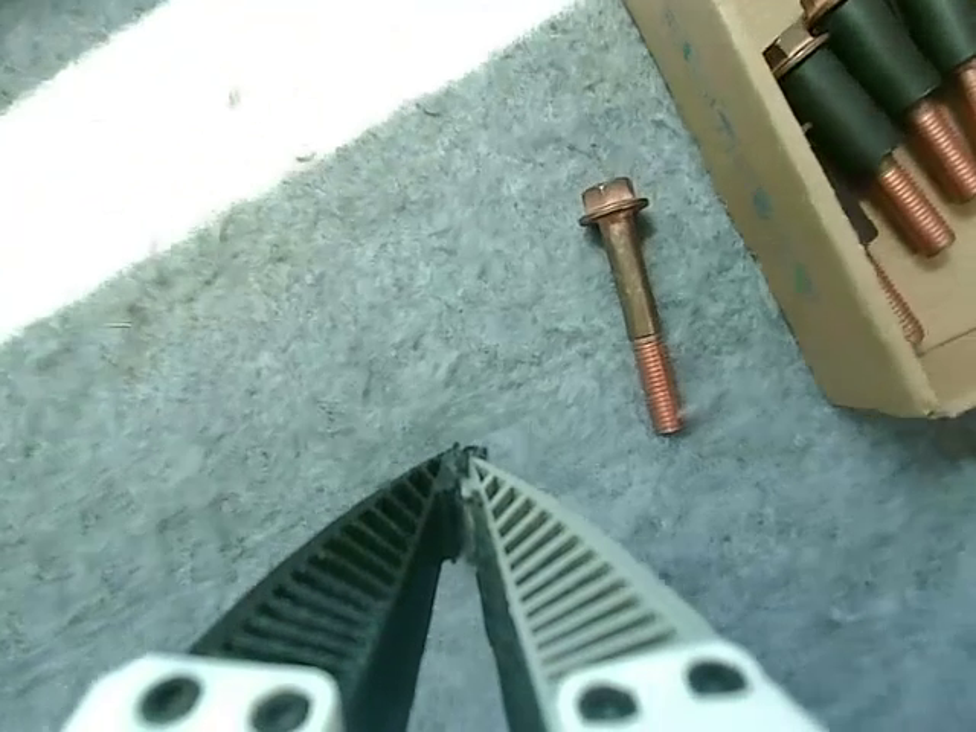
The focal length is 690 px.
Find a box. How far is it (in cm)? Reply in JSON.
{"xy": [706, 44], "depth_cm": 17.1}
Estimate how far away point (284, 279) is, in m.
0.22
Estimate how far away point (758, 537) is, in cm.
20.6
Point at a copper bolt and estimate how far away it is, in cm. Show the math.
Position in the image: (895, 194)
Endpoints: (878, 170), (941, 251)
Span in pixels = sqrt((941 - 878)**2 + (251 - 170)**2) = 103 px
Actual span ~ 3.0 cm
Distance = focal length * actual span / span in pixels = 690 * 3.0 / 103 = 20.1 cm
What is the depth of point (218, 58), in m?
0.23
